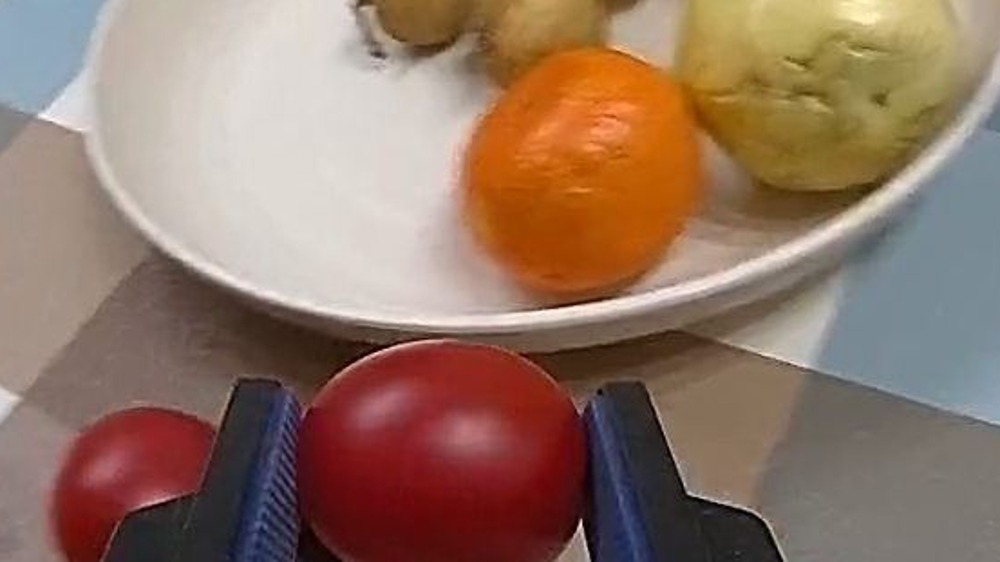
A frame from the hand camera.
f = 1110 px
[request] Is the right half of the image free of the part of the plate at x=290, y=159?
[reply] yes
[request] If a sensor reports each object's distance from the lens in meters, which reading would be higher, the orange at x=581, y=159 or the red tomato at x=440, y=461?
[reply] the orange
